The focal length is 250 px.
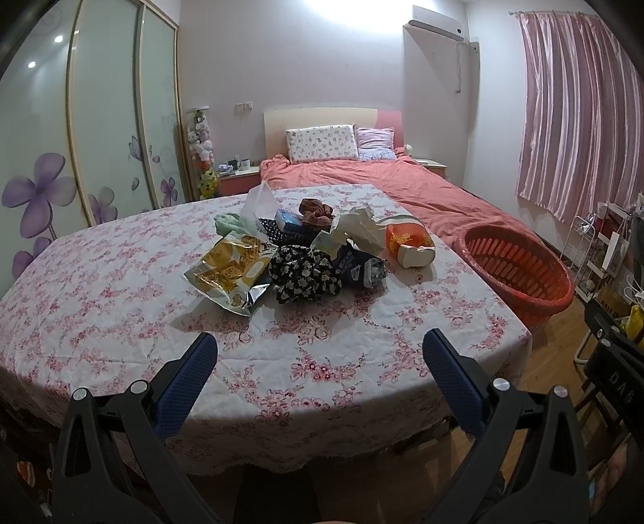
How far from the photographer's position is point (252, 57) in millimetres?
1801

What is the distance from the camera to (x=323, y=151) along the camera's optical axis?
7.194ft

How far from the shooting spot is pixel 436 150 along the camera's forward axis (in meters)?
2.681

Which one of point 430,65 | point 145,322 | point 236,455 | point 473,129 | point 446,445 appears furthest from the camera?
point 473,129

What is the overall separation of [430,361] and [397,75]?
3.075 m

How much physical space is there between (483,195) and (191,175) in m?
3.483

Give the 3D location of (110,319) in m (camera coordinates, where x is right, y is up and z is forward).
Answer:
(-0.287, -0.076, 0.242)

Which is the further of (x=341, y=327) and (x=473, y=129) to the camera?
(x=473, y=129)

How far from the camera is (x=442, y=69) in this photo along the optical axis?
2.099 m

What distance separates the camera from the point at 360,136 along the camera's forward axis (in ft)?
7.501

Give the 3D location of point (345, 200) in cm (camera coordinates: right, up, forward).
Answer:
(5.7, 14.5, 56.3)

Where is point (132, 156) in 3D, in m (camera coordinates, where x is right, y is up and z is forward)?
(-1.310, 0.738, 1.237)

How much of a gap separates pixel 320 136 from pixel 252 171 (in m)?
0.725

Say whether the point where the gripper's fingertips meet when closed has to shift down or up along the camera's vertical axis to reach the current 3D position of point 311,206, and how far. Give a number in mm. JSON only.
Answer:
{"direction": "up", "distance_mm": 122}

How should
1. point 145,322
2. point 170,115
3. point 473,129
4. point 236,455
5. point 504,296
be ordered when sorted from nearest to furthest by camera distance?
point 236,455 < point 145,322 < point 504,296 < point 170,115 < point 473,129

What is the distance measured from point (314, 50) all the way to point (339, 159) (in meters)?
1.278

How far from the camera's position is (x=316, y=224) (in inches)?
13.71

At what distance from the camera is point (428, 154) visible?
269.7 cm

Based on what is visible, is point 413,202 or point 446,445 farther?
point 413,202

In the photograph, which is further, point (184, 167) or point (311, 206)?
point (184, 167)

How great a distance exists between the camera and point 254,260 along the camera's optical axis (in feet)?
1.003

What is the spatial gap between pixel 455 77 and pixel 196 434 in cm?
371.2

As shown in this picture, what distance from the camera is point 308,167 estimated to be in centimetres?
204.2

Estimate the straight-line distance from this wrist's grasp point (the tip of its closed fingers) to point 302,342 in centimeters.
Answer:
11.3

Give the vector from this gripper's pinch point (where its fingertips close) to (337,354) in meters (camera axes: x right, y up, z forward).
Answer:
(0.016, -0.050, 0.090)

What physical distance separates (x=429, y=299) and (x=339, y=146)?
2.263 m

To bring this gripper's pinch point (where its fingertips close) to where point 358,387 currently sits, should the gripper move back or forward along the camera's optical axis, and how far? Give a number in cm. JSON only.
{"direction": "forward", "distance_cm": 5.8}
